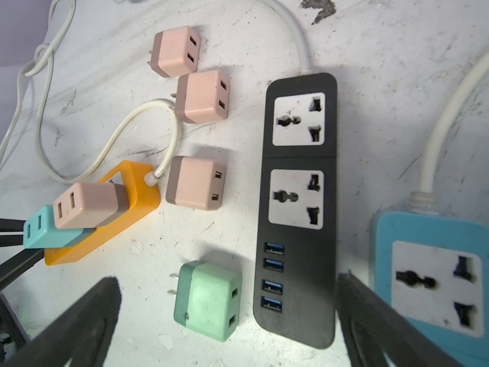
Question: If the photo is trimmed a little at a time from the top, which of the green plug or the black power strip gets cut off first?
Answer: the black power strip

Question: Suppose the green plug was accidentally set down in the black power strip's spot. To return it, should it go right or left in this view?
Answer: left

Question: If the black power strip were reflected across the gripper in the camera view, which side of the gripper would it end up on, left or right?
Answer: left

Question: In a top-to-bottom list of what's in the photo, would the black power strip be placed ahead of the green plug?
Answer: yes

